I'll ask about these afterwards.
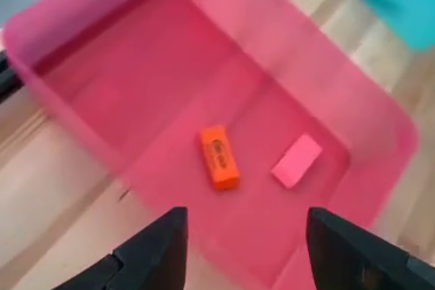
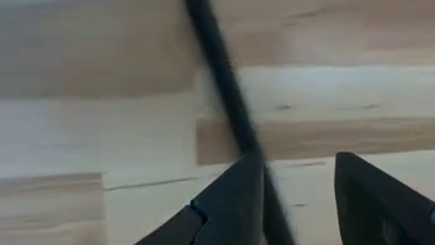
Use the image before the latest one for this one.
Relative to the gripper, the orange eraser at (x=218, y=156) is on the left.
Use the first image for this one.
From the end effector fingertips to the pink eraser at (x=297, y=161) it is 21.8 cm.
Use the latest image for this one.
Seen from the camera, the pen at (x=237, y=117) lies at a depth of 18.5 cm.
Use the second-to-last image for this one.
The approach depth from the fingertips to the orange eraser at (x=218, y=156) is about 18.0 cm.
